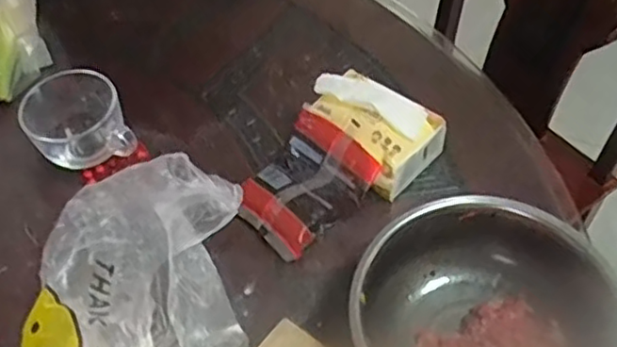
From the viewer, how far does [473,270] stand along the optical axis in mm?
631

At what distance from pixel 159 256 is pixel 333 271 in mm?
180

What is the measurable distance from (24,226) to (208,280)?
24.3cm

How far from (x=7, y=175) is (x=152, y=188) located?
27.3cm

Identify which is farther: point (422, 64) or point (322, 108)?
point (422, 64)

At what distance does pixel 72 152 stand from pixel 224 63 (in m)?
0.241

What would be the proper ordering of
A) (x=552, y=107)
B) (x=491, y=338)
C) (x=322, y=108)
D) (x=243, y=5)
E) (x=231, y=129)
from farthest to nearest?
(x=552, y=107)
(x=243, y=5)
(x=231, y=129)
(x=322, y=108)
(x=491, y=338)

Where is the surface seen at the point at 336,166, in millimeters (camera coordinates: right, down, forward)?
(31, -8, 707)

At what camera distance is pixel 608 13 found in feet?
3.209

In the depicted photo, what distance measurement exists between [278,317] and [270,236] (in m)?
0.086

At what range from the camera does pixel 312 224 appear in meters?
0.660

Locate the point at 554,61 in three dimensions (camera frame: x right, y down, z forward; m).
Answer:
(0.424, -0.192, 1.108)

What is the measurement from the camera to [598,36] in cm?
102.2

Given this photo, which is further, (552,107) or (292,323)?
(552,107)

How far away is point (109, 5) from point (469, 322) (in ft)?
2.190

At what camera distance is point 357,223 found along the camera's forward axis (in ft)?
2.281

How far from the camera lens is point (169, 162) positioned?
59.5cm

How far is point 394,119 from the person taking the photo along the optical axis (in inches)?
27.15

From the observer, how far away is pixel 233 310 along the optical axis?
24.16 inches

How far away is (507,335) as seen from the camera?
1.888 ft

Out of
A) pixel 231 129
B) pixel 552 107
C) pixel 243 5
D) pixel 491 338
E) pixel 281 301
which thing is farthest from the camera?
pixel 552 107

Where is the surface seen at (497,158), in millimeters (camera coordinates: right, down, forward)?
(213, -16, 722)
